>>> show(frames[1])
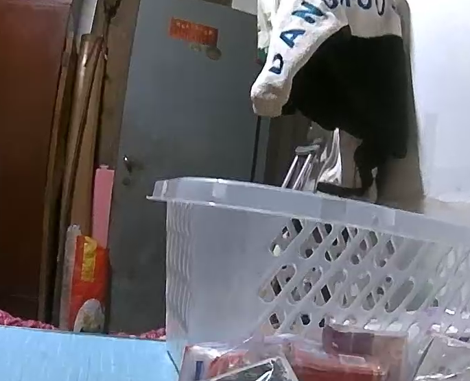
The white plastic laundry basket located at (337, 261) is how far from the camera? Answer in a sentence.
The range from the camera to the white plastic laundry basket located at (337, 261) is 0.28 m.

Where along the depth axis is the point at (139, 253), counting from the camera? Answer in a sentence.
From where the picture was taken, the point at (139, 253) is about 2.69 m away.

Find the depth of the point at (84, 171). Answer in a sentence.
The camera sees the point at (84, 171) at a depth of 2.63 m.

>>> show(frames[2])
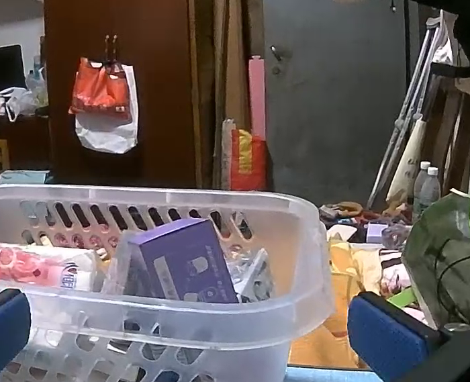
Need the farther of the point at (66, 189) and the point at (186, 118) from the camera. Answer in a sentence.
Between the point at (186, 118) and the point at (66, 189), the one that lies farther from the camera is the point at (186, 118).

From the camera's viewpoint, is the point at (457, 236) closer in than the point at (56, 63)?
Yes

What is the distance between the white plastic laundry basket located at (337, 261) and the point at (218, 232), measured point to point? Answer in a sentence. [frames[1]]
Measured in 3D, the distance from the white plastic laundry basket located at (337, 261) to the point at (218, 232) is 0.07 m.

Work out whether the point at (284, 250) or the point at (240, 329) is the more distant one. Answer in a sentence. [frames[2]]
Of the point at (284, 250) and the point at (240, 329), the one farther from the camera is the point at (284, 250).

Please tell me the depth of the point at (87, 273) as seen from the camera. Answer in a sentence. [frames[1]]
The point at (87, 273) is at a depth of 2.47 m.

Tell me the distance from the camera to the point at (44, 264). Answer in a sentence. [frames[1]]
Looking through the camera, the point at (44, 264) is about 2.29 m away.

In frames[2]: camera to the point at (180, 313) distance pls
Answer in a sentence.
The point at (180, 313) lies at roughly 0.20 m from the camera.

